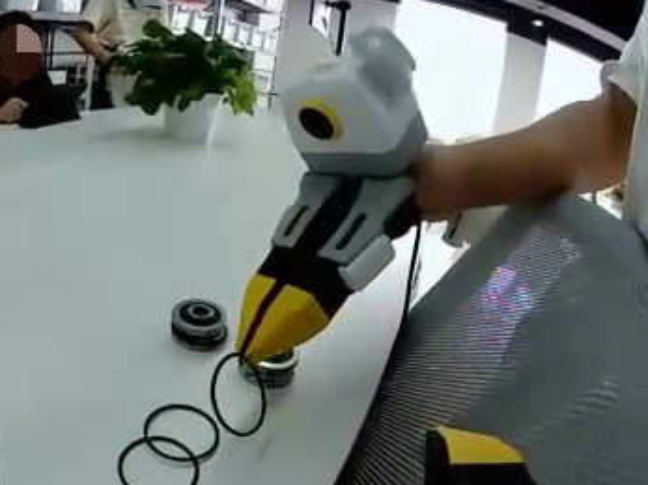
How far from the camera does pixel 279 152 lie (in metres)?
0.98

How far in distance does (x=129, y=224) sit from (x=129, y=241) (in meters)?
0.04

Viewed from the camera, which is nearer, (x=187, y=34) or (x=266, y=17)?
(x=187, y=34)

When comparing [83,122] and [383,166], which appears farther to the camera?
[83,122]

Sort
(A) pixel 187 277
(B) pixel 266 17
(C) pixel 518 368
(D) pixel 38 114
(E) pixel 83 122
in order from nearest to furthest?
(C) pixel 518 368, (A) pixel 187 277, (D) pixel 38 114, (E) pixel 83 122, (B) pixel 266 17

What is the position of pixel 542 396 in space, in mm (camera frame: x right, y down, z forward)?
(120, 76, 173)

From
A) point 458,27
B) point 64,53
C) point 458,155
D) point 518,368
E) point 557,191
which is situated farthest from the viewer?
point 458,27

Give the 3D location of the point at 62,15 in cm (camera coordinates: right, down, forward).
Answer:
(-151.3, -147.3, 175.9)

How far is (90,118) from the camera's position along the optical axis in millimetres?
1037

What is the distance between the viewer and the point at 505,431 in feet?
0.57

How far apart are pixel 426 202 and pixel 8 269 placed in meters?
0.36

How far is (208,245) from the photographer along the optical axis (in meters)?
0.42

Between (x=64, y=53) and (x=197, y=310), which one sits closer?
(x=197, y=310)

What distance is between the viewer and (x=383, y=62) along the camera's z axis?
19.5 cm

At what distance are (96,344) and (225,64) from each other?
2.613ft

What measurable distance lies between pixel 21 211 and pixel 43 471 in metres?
0.38

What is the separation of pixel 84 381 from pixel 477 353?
263mm

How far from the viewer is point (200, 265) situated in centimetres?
37.7

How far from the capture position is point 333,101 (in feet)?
0.66

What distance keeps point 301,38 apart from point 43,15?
4239mm

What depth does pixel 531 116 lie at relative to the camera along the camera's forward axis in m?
4.94

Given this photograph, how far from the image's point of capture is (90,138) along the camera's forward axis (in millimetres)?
773

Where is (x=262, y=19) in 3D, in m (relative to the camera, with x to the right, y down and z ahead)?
(-0.619, -2.808, 4.365)
